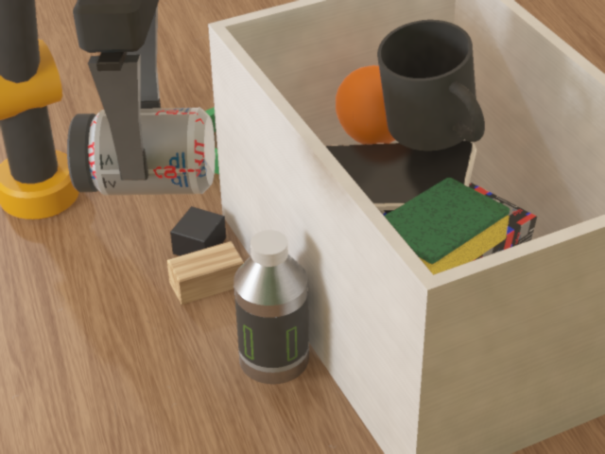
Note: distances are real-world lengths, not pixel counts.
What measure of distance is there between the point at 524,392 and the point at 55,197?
0.515 m

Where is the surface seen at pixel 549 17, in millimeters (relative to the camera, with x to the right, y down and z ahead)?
(303, -257, 1489)

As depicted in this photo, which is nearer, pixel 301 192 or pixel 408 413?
pixel 408 413

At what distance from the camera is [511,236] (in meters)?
1.021

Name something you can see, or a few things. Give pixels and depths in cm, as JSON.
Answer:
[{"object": "block", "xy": [198, 232], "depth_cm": 114.7}, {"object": "jar", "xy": [164, 147], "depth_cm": 82.8}]

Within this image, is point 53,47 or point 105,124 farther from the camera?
point 53,47

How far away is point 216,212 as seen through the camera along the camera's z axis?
3.985 ft

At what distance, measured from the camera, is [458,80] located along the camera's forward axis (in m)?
0.998

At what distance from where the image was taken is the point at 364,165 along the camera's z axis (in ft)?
3.596

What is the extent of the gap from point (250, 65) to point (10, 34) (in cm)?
22.2

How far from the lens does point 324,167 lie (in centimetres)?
91.2

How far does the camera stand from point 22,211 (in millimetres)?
1199

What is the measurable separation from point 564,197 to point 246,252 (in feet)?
0.998

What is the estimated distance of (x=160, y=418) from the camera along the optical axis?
1012 millimetres

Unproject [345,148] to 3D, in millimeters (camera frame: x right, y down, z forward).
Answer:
(40, -73, 1119)

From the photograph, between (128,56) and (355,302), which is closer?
(128,56)

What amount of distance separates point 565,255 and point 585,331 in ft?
0.313

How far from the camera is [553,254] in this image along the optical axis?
845 mm
